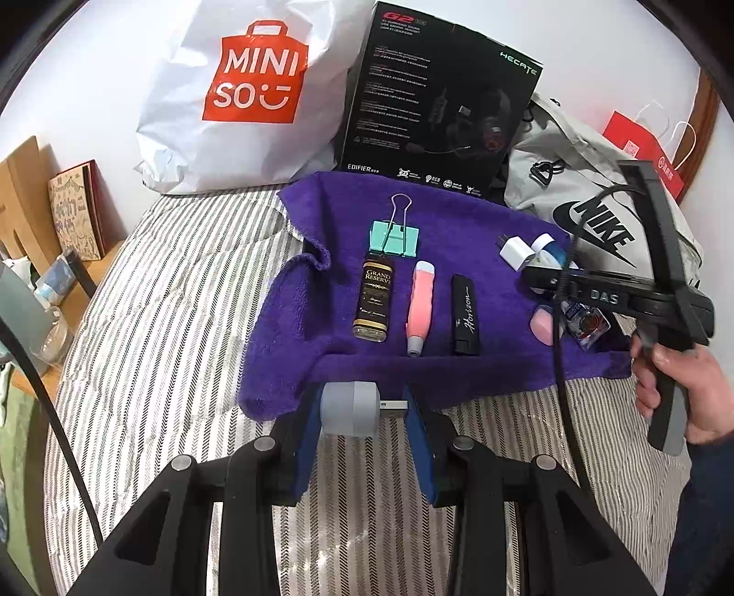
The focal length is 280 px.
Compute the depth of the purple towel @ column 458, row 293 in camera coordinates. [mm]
Approximately 215 millimetres.
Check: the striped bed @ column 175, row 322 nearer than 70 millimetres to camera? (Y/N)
N
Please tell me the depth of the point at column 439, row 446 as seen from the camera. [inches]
3.1 inches or so.
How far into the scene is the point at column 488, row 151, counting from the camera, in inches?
The camera is 11.5 inches from the point at column 488, row 151.
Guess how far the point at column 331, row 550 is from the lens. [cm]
Its depth is about 11.1 centimetres.
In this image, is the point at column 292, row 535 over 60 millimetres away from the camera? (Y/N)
Y
